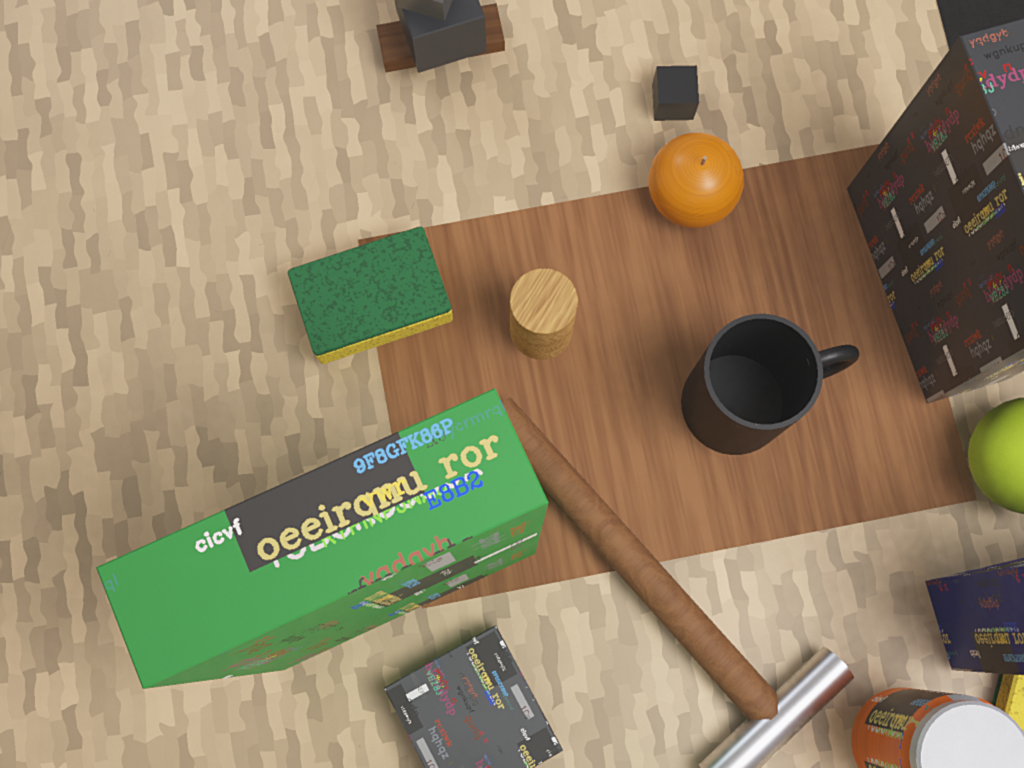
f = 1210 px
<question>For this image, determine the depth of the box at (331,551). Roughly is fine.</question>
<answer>approx. 49 cm</answer>
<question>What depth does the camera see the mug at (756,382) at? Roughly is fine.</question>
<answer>approx. 82 cm</answer>
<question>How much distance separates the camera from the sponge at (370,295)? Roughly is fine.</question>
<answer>approx. 80 cm</answer>
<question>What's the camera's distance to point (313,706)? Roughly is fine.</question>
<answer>approx. 78 cm</answer>
